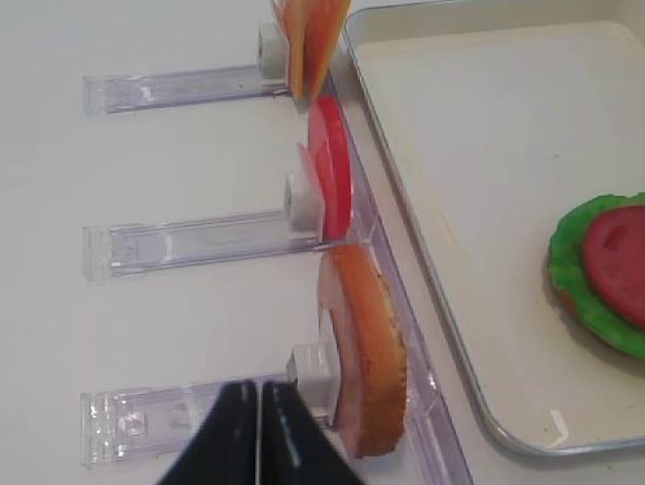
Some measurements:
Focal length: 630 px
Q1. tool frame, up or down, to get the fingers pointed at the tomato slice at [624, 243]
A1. It's down in the gripper's frame.

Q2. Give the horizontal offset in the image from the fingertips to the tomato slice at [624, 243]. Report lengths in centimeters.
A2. I'd say 16.4cm right.

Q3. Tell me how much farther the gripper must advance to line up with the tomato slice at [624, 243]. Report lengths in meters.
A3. That'd be 0.160m.

